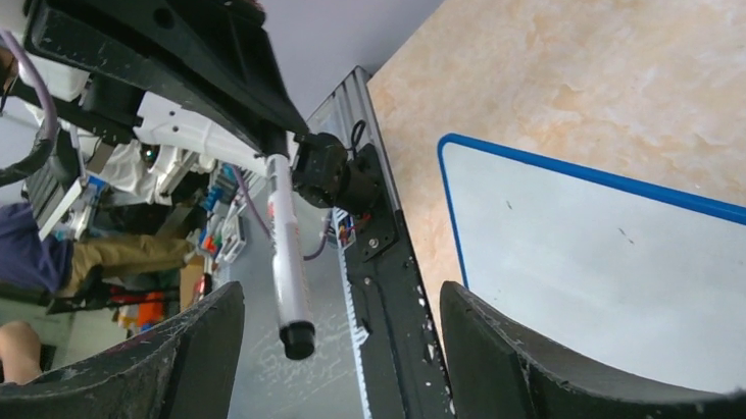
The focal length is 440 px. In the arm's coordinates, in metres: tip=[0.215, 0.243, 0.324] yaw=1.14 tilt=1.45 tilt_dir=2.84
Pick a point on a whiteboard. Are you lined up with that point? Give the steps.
Whiteboard: at (636, 268)
Where the gripper would land if it went straight down: (343, 289)
Error right in the image ≈ 0.055 m
Error up in the image ≈ 0.041 m
Image right, in the arm's axes = (cos(yaw), sin(yaw)) = (cos(1.14), sin(1.14)) = (0.418, 0.909)
Image up, in the arm's axes = (-sin(yaw), cos(yaw)) = (-0.909, 0.418)
Move = error right * image right + error up * image up = 0.055 * (0.418, 0.909) + 0.041 * (-0.909, 0.418) = (-0.014, 0.067) m
Target = tip + move = (0.215, 0.243) + (-0.014, 0.067) = (0.201, 0.310) m
Distance to move = sqrt((-0.014)^2 + 0.067^2) = 0.068 m
Lined up (within 0.02 m)? 0.068 >= 0.02, so no
